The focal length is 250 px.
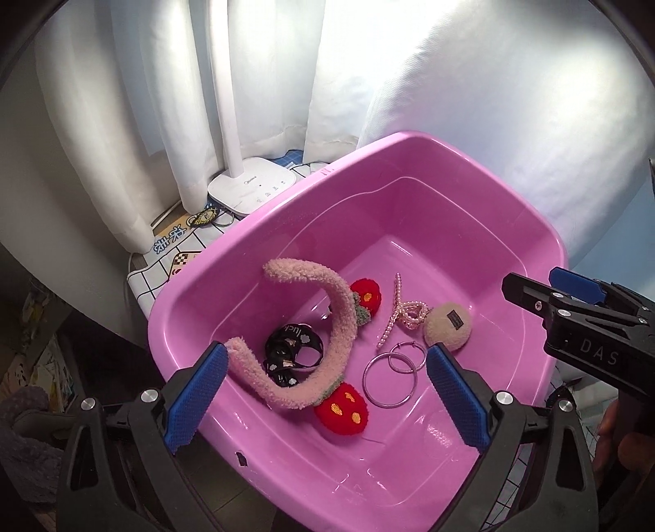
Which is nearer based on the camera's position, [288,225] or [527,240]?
[288,225]

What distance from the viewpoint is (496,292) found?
298 millimetres

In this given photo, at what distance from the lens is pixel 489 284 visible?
12.20 inches

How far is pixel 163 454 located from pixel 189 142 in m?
0.382

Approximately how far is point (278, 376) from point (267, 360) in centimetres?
2.4

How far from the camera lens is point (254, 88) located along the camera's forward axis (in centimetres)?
31.0

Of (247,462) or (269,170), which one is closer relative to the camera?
(247,462)

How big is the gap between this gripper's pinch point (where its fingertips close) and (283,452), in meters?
0.087

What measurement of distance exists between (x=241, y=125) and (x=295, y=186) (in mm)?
283

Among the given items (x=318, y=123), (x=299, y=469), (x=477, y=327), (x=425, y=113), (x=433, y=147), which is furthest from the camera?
(x=318, y=123)

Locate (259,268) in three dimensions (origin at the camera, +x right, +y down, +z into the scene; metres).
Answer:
(-0.055, -0.004, 0.197)

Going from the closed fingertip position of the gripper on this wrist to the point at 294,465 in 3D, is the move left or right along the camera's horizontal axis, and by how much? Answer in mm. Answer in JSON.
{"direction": "left", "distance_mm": 21}

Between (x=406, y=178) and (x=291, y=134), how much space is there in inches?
11.70

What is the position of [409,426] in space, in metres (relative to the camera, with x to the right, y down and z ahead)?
(0.102, 0.192, 0.263)

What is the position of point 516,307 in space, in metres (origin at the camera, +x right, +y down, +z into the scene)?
(0.220, 0.039, 0.232)

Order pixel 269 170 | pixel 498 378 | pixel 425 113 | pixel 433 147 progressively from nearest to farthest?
pixel 498 378
pixel 425 113
pixel 433 147
pixel 269 170

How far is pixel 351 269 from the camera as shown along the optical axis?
1.192ft

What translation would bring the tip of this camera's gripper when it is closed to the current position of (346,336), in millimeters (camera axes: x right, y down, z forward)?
(21, 37, 152)

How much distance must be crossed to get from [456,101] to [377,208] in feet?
0.585

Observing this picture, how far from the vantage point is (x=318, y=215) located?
0.220m

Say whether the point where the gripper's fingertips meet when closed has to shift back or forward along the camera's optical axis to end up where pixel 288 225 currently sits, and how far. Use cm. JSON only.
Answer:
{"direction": "forward", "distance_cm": 6.5}

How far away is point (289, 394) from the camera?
21.7 cm

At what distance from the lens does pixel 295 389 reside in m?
0.235

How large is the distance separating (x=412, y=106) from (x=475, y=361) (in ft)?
0.976

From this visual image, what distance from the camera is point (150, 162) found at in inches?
12.50

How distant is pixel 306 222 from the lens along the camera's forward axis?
0.699ft

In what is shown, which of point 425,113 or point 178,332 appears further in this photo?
point 425,113
